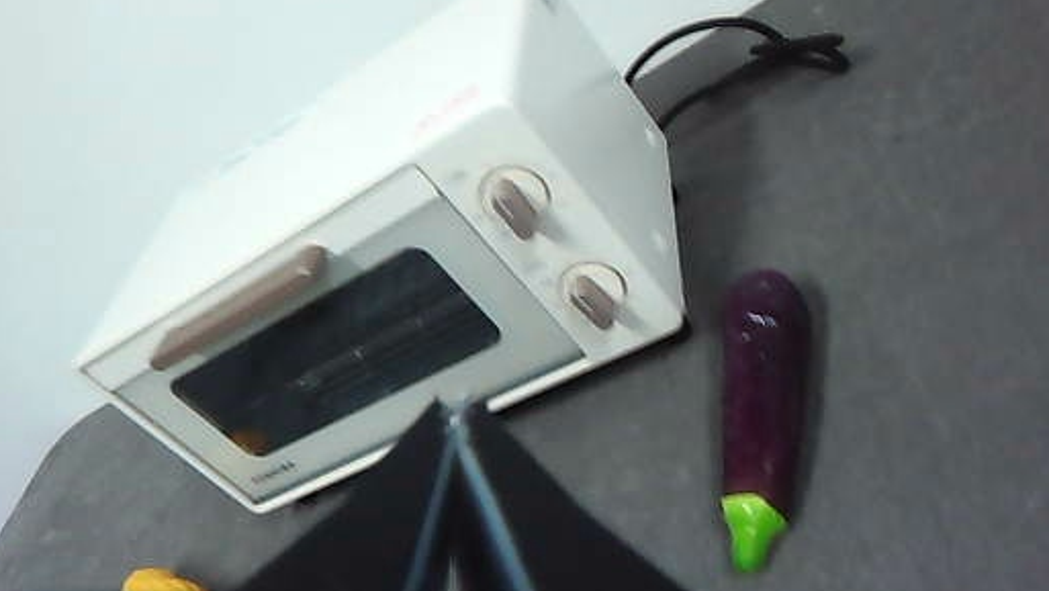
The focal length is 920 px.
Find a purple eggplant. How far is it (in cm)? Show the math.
Position in the image: (767, 322)
Opposite edges: (722, 421), (802, 421)
Size in pixels = 802 − 722 = 80 px
Actual size ≈ 3.8 cm
Depth = focal length × actual size / size in pixels = 920 × 3.8 / 80 = 43.7 cm
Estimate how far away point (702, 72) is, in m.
0.79
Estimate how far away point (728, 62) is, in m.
0.78
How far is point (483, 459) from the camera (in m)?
0.11
